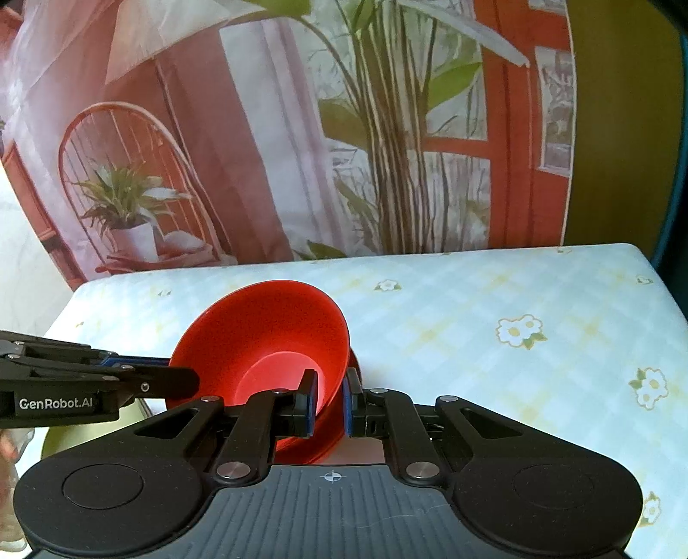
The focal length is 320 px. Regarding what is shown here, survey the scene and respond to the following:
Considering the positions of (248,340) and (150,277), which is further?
(150,277)

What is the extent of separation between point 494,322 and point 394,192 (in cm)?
20.4

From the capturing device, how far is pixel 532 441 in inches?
2.28

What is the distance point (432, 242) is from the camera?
408 millimetres

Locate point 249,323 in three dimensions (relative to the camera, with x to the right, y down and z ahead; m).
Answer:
(-0.051, 0.014, 0.197)

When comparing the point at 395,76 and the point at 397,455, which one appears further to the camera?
the point at 395,76

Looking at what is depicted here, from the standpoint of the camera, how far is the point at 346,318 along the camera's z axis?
1.012 feet

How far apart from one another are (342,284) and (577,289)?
0.258 m

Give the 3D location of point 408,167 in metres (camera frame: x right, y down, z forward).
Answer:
(0.091, -0.157, 0.348)

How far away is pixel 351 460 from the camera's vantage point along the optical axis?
190mm

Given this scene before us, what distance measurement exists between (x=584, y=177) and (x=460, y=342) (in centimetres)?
26.6

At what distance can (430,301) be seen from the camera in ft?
0.984

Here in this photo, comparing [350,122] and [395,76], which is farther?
[350,122]

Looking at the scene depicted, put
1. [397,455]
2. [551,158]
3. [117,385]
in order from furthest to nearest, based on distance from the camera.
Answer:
[551,158]
[117,385]
[397,455]

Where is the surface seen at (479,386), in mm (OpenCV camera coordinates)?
(112, 64, 219)

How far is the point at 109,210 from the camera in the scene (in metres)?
0.513

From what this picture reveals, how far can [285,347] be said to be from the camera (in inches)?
7.86

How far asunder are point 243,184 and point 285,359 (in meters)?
0.322

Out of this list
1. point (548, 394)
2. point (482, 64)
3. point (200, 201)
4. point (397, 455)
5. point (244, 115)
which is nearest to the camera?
point (397, 455)

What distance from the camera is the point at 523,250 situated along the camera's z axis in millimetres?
334

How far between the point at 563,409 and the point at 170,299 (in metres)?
0.461

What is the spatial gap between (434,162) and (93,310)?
1.875 feet

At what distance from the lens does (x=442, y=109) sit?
0.286 meters
